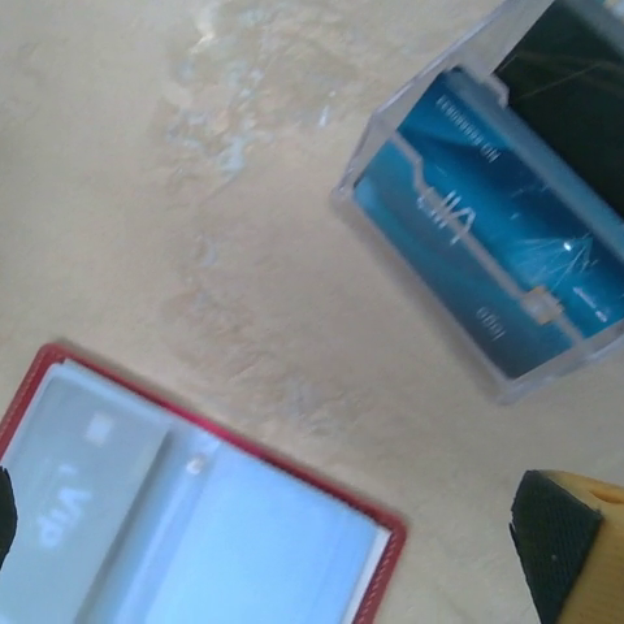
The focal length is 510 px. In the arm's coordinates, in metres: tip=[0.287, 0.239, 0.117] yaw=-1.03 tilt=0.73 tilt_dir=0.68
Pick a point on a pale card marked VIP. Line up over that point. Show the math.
Pale card marked VIP: at (85, 501)
Going straight down, the gripper lands at: (295, 467)
Gap right in the image ≈ -0.079 m
Gap up in the image ≈ -0.012 m
Image right, in the arm's axes = (cos(yaw), sin(yaw)) = (cos(-1.03), sin(-1.03)) = (0.515, -0.857)
Image up, in the arm's axes = (-sin(yaw), cos(yaw)) = (0.857, 0.515)
Move = gap right * image right + gap up * image up = -0.079 * (0.515, -0.857) + (-0.012) * (0.857, 0.515) = (-0.051, 0.062) m
Target = tip + move = (0.287, 0.239) + (-0.051, 0.062) = (0.236, 0.301) m
Distance to move = sqrt((-0.051)^2 + 0.062^2) = 0.080 m
Lined up before moving (within 0.02 m)? 0.080 >= 0.02, so no
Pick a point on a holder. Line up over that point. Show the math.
Holder: at (234, 546)
Going straight down, the gripper lands at: (295, 467)
Gap right in the image ≈ -0.022 m
Gap up in the image ≈ -0.027 m
Image right, in the arm's axes = (cos(yaw), sin(yaw)) = (cos(-1.03), sin(-1.03)) = (0.515, -0.857)
Image up, in the arm's axes = (-sin(yaw), cos(yaw)) = (0.857, 0.515)
Move = gap right * image right + gap up * image up = -0.022 * (0.515, -0.857) + (-0.027) * (0.857, 0.515) = (-0.034, 0.005) m
Target = tip + move = (0.287, 0.239) + (-0.034, 0.005) = (0.253, 0.244) m
Distance to move = sqrt((-0.034)^2 + 0.005^2) = 0.034 m
Lined up before moving (within 0.02 m)? 0.034 >= 0.02, so no
